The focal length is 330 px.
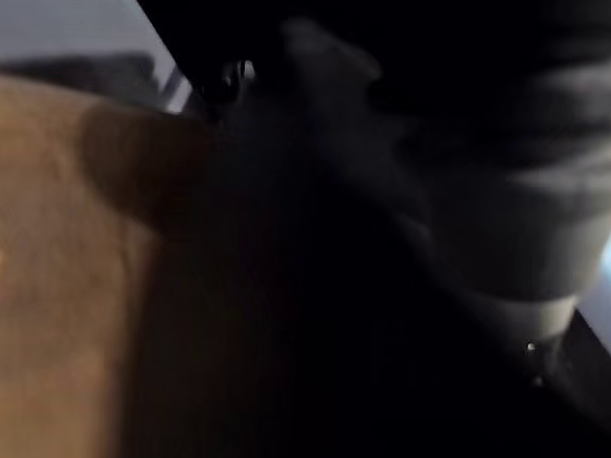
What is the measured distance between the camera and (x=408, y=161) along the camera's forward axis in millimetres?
70

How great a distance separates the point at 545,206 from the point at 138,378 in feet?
0.336

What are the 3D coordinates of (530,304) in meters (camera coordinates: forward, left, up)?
(0.066, -0.047, -0.016)

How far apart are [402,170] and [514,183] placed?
0.074 ft

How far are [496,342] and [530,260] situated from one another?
23 millimetres

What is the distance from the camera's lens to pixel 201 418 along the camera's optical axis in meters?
0.077

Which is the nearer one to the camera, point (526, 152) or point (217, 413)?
point (526, 152)

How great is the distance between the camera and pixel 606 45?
45 millimetres

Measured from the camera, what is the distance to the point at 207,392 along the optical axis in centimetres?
8.1

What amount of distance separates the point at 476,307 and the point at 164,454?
0.081m

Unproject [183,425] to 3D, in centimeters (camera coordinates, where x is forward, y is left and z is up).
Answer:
(7.8, 3.0, -4.8)

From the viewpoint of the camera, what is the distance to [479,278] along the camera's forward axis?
0.224ft

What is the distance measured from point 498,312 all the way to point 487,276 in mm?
11

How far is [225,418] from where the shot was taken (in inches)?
3.02

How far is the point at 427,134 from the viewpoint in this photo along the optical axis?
0.063m

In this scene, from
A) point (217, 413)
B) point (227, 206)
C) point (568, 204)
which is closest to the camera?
point (568, 204)

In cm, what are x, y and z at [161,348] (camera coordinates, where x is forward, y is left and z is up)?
(9.1, 4.1, -3.4)

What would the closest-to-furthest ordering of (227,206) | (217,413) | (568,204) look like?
(568,204), (217,413), (227,206)

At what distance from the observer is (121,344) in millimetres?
94

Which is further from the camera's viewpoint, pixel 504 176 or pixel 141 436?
pixel 141 436

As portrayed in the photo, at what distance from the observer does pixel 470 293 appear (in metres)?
0.075
